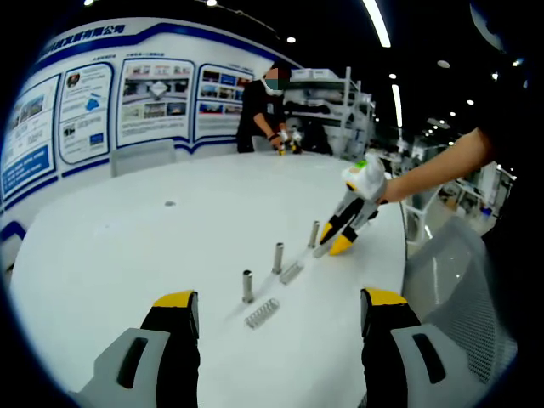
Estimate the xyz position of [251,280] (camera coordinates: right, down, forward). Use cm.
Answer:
(-3.2, 9.0, 21.1)

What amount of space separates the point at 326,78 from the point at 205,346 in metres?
2.708

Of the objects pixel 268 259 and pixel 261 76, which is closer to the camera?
pixel 268 259

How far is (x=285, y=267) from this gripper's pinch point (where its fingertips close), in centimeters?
19.6

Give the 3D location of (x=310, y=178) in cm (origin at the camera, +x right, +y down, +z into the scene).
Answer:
(16.6, -14.3, 85.8)

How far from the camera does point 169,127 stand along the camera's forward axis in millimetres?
1722

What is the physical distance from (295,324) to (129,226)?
432mm

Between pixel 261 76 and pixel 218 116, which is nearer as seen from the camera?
pixel 218 116

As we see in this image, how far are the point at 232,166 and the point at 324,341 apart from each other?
92.6 cm

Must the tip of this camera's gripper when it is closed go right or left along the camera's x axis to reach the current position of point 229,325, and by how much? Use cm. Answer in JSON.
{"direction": "left", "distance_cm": 6.5}

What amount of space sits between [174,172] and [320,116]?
2.085 m

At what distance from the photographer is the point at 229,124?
2370 mm

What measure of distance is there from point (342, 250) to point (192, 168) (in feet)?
2.686

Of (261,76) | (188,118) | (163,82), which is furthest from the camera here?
(261,76)

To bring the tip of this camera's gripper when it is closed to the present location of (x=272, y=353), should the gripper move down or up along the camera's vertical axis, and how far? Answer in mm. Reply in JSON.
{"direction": "down", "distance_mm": 114}

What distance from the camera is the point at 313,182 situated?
2.632 feet

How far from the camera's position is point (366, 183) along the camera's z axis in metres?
0.285

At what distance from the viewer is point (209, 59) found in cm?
164.9

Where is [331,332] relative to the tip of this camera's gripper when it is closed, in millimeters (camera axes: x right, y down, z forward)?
(71, 108, 76)

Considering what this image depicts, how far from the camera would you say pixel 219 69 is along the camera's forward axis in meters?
1.839

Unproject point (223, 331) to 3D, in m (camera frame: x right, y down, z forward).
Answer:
(-0.068, 0.156, 0.183)

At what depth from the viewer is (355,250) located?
36.3cm

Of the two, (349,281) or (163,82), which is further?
(163,82)

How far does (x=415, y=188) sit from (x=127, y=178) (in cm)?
111.0

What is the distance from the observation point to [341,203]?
0.371 m

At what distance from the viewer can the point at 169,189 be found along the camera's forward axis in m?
0.571

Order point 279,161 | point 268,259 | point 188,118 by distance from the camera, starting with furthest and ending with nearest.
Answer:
point 188,118 → point 279,161 → point 268,259
